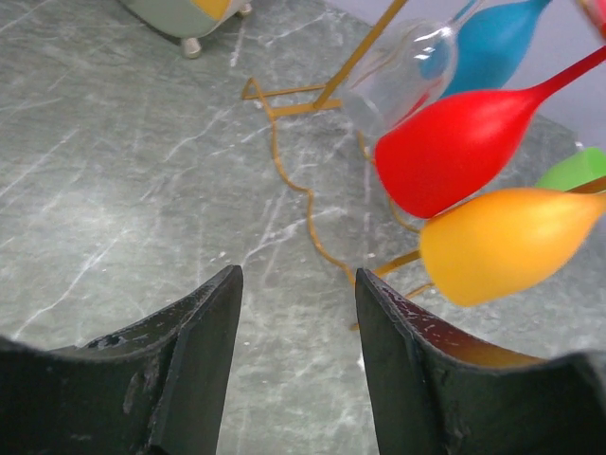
[request] Determine whether the point at (506,304) or the point at (342,386) is closer to the camera.
[reply] Looks like the point at (342,386).
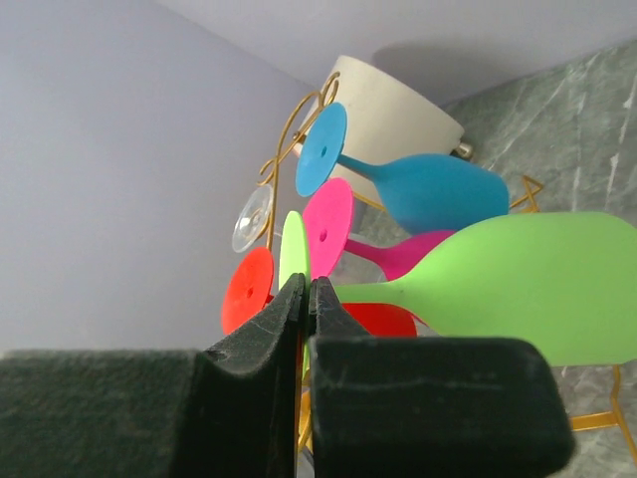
[request] Determine whether the point at (416,279) or the point at (137,323) is closer to the camera.
[reply] Looks like the point at (416,279).
